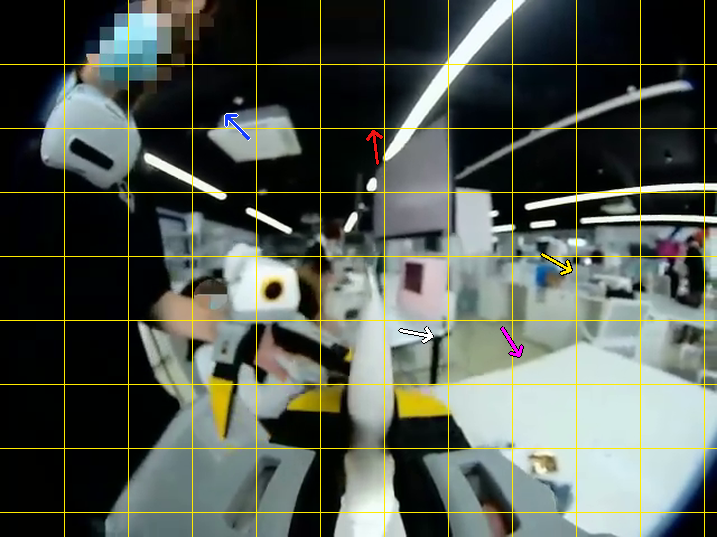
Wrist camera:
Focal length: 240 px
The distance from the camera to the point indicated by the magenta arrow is 2.2 m.
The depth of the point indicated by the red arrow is 2.6 m.
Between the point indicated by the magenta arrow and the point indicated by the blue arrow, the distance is 4.1 m.
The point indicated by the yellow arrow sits 2.8 m from the camera.
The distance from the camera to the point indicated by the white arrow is 0.7 m.
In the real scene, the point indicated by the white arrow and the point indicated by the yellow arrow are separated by 3.6 m, point to point.
